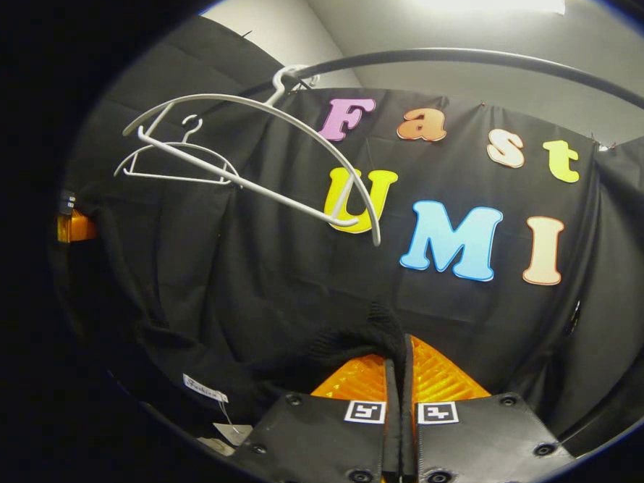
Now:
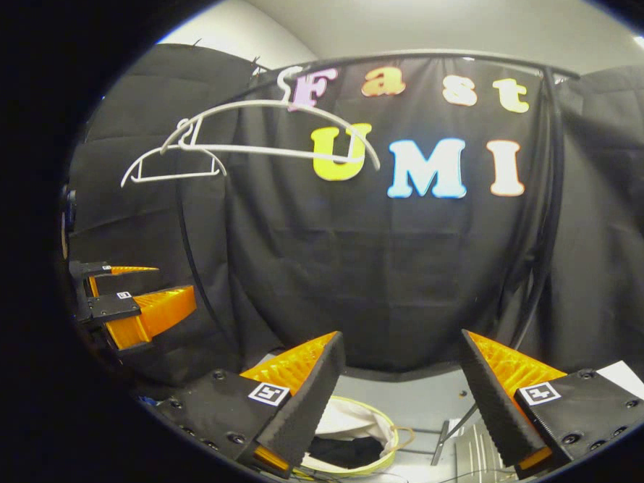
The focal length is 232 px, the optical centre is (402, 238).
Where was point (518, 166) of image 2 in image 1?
[558, 250]
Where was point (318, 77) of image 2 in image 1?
[354, 106]
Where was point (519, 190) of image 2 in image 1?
[555, 279]
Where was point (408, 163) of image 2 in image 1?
[431, 229]
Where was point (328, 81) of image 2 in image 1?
[364, 113]
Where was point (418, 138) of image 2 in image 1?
[449, 201]
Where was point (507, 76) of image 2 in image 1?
[559, 137]
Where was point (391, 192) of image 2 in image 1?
[404, 261]
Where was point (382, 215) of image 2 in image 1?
[388, 285]
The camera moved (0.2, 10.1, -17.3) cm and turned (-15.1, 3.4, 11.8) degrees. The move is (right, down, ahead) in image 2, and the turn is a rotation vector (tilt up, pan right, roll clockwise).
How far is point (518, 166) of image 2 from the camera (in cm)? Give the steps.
Same point in image 1: (558, 250)
Lens distortion: too large to triangulate
Depth by eye ~ 94.1 cm
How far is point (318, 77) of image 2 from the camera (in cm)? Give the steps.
Same point in image 1: (354, 106)
Lens distortion: too large to triangulate
Depth by eye ~ 94.1 cm
